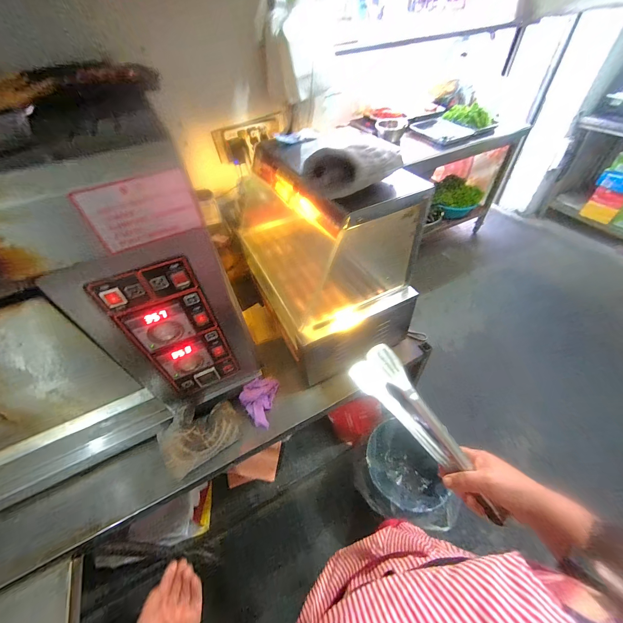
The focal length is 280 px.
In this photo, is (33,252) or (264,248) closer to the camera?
(33,252)

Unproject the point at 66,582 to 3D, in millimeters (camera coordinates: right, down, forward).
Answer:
(-465, 513, 522)

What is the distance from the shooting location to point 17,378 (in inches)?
18.40

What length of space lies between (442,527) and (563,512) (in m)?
0.831

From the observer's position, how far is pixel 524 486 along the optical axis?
0.352 m

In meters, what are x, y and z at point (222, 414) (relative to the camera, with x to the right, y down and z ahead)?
(-0.215, 0.250, 0.666)

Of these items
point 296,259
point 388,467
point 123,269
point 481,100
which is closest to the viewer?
point 123,269

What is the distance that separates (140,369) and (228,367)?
0.186 metres

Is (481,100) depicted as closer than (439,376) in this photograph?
No

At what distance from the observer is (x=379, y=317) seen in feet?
2.461

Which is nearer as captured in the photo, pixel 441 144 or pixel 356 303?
pixel 356 303

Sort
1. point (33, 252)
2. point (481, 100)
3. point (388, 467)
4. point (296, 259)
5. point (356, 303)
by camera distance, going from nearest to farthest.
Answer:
point (33, 252) < point (356, 303) < point (296, 259) < point (388, 467) < point (481, 100)

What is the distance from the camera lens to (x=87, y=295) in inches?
16.63

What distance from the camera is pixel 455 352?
161.3 centimetres

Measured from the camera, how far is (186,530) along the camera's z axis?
3.244 feet

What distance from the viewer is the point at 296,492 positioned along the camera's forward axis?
1.178 m

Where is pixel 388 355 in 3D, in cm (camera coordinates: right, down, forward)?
(12.1, 6.9, 43.3)

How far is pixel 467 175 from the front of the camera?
2295 mm

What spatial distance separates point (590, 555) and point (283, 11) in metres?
1.415

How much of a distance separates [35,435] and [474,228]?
2917mm

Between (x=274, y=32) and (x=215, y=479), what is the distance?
160.8cm

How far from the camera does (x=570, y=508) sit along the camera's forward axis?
334 mm

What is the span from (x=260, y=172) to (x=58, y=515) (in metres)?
1.003
